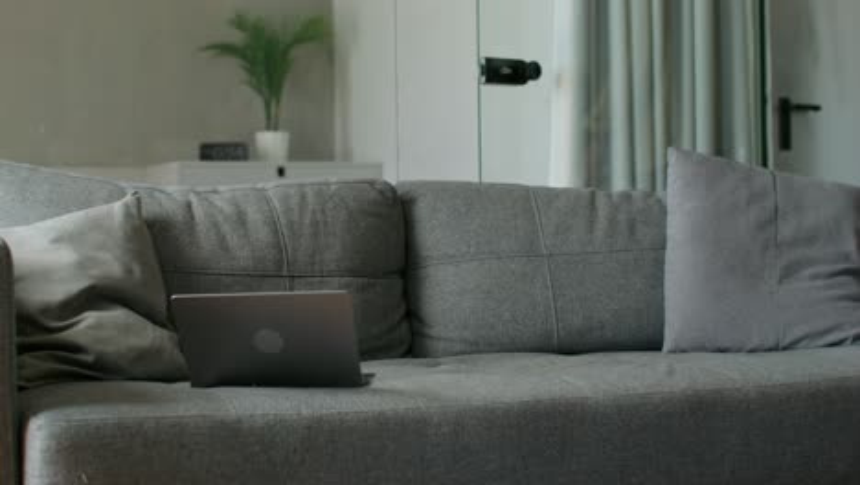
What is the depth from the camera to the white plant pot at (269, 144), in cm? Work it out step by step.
Edge pixels: (253, 144), (289, 144)
Real size parallel to the image plane ≈ 15.8 cm
Size in the image = 289 − 253 = 36 px
Focal length ≈ 1260 px
Depth = focal length × real size / size in the image = 1260 × 15.8 / 36 = 553.0 cm
